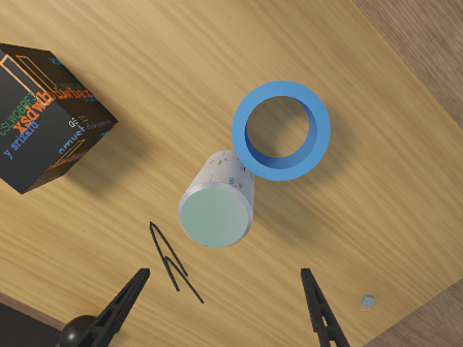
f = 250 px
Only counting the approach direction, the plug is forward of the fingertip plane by seven inches.
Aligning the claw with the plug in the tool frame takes eight inches to the right and nine inches down.
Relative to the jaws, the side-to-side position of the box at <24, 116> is eight inches to the left.
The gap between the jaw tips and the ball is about fifteen inches.
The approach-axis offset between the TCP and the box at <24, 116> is five inches.
